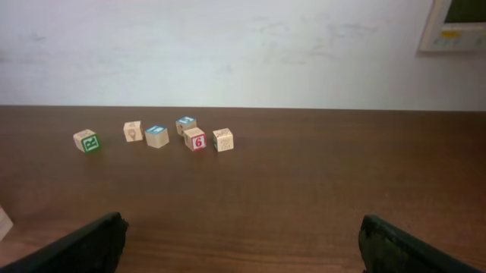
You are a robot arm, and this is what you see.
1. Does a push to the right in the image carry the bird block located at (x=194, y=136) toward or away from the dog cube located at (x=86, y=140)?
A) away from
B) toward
A
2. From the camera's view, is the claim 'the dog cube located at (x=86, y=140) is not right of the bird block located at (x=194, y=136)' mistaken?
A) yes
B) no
B
